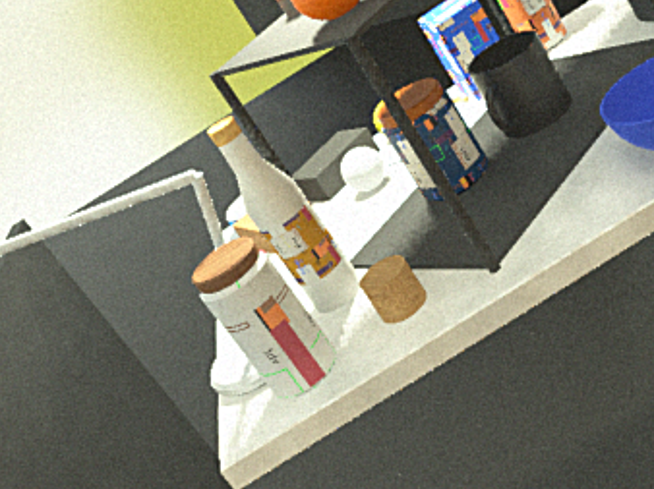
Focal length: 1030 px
In this picture, how far from the camera is the jar @ column 438, row 136?
A) 112.0 cm
B) 35.9 cm
C) 20.3 cm
D) 63.4 cm
A)
Please tell me the depth of the cylinder @ column 393, row 288 as seen from the camera.
A) 214.0 cm
B) 100.0 cm
B)
Estimate the distance between the camera and the point at column 511, row 134.
A) 119.4 cm
B) 77.6 cm
A)
Does the camera see the point at column 335, row 184 from a shorter distance than the bottle @ column 289, row 223?
A) Yes
B) No
B)
Can you tell how far the point at column 577, row 486 is from the camera?
A) 192.4 cm
B) 342.1 cm
C) 108.2 cm
D) 608.4 cm
A)
Checking: how far is the point at column 471, row 153 from my camera right now?
A) 114.3 cm
B) 431.2 cm
C) 222.0 cm
A)
